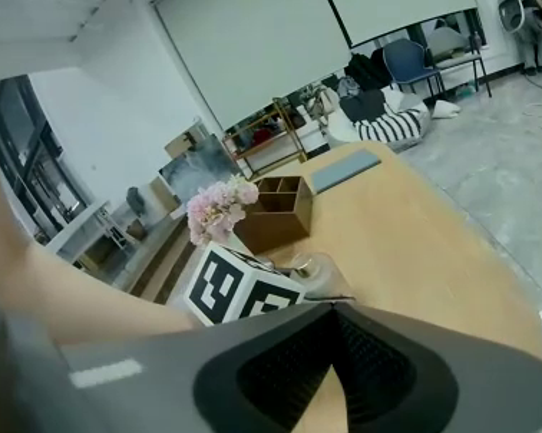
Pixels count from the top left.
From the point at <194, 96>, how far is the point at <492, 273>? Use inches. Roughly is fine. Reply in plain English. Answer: The direct distance between the point at <194, 96> and the point at <492, 273> works out to 103 in.
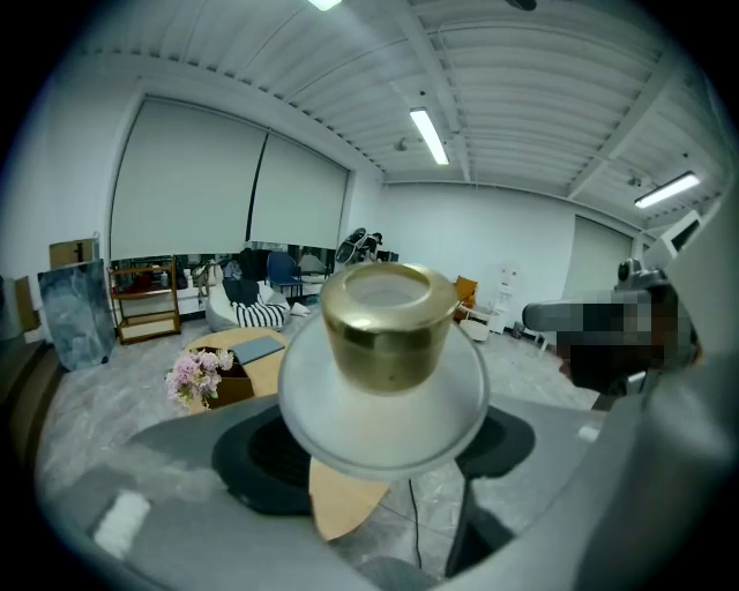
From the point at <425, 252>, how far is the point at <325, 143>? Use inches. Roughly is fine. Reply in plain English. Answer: The direct distance between the point at <425, 252> and the point at <325, 143> works out to 99 in.
